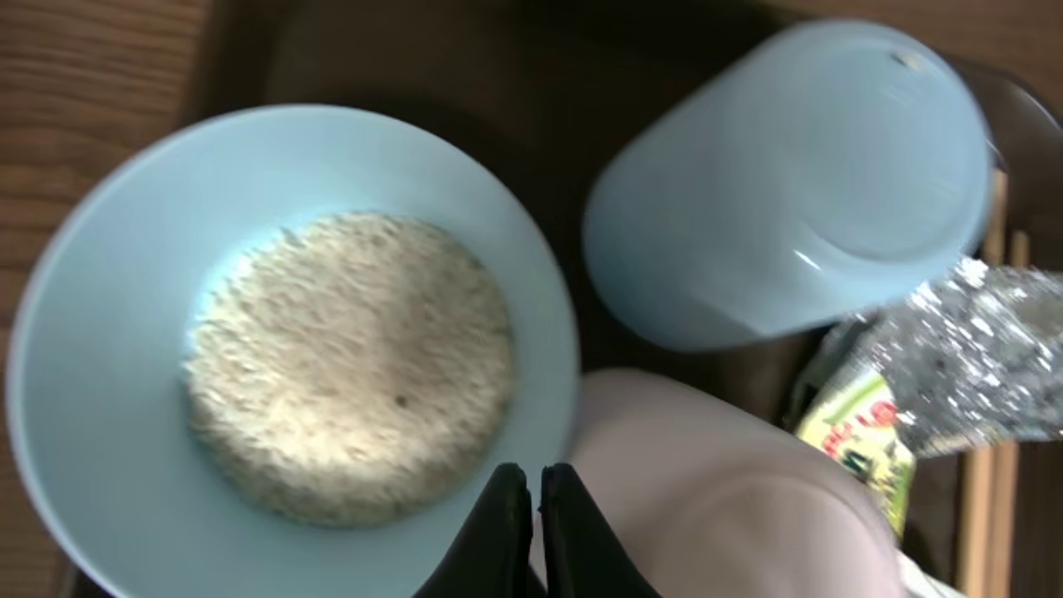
the light-blue cup @ (x=789, y=183) real-world length: 10.2 cm
the light-blue cup @ (x=789, y=183) grip opening: 5.6 cm
